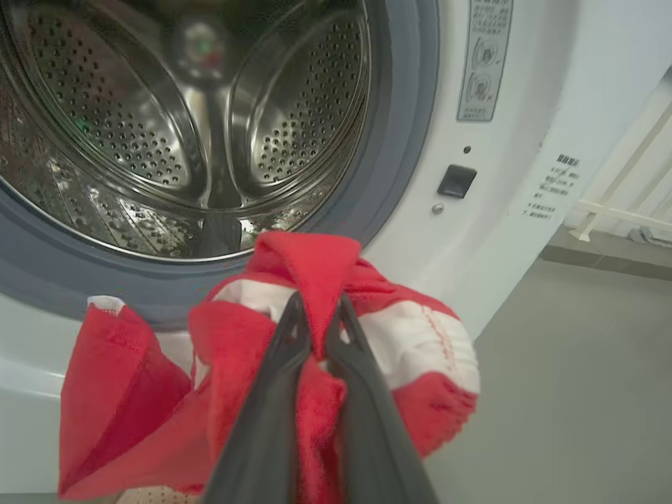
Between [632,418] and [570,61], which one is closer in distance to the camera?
[570,61]

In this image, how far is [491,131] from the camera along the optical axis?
24.3 centimetres

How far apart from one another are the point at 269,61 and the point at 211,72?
0.09 metres

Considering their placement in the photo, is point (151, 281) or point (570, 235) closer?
point (151, 281)

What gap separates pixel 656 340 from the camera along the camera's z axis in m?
1.23

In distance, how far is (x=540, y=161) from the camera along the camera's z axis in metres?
0.24

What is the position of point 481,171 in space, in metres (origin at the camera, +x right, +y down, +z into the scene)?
(0.108, -0.059, 0.260)

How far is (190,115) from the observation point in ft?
1.74

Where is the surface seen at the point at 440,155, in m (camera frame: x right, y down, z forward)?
(0.074, -0.067, 0.246)

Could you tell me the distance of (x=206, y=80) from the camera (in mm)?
512

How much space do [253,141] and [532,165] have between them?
0.44 m

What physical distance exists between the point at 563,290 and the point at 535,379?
649mm

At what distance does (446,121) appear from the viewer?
0.23 metres

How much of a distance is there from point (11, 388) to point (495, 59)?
434mm

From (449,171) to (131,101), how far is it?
1.612ft

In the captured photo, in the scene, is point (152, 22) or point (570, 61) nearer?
point (570, 61)

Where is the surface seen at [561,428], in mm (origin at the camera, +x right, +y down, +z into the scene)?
(503, 394, 744)

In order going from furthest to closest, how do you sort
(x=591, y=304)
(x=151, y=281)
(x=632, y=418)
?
(x=591, y=304) → (x=632, y=418) → (x=151, y=281)

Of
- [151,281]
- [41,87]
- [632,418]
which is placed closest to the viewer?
[151,281]

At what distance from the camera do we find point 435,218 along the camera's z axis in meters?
0.28

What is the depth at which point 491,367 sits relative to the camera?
2.765 feet

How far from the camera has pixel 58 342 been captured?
0.859 ft

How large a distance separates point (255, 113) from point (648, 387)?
1.27 m
